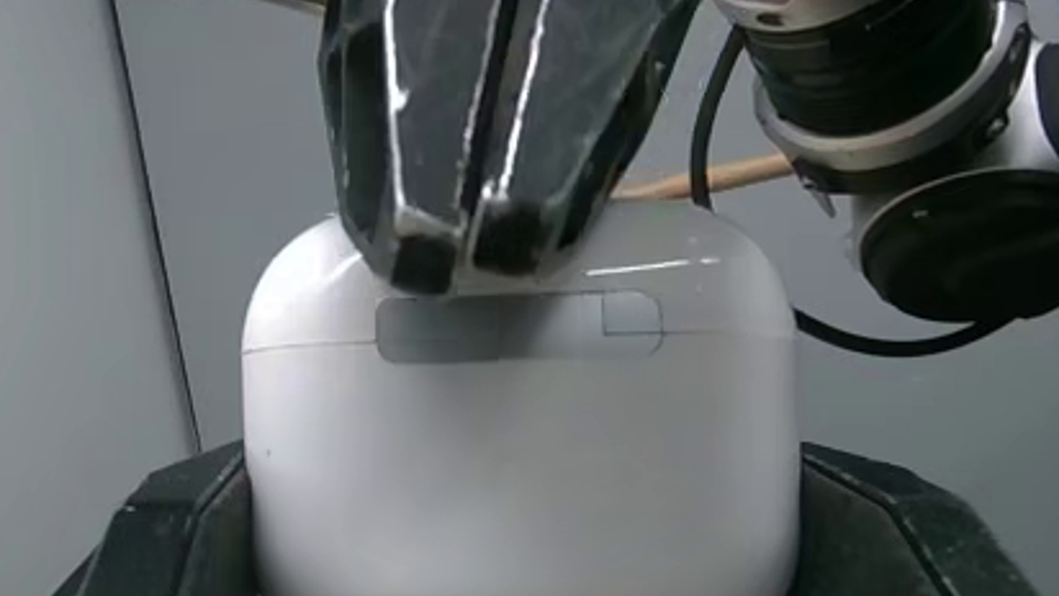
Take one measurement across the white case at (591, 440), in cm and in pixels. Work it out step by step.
True size ≈ 4.8 cm
Endpoints: (246, 453), (798, 433)
Size in pixels = √((798 − 246)² + (453 − 433)²) = 552 px
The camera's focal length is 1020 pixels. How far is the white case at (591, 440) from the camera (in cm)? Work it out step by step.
Depth = focal length × true size ÷ size in pixels = 1020 × 4.8 ÷ 552 = 8.9 cm
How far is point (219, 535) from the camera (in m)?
0.081
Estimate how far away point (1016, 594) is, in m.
0.068
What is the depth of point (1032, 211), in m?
0.278
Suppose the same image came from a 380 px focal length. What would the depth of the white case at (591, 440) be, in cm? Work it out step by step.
Depth = focal length × true size ÷ size in pixels = 380 × 4.8 ÷ 552 = 3.3 cm
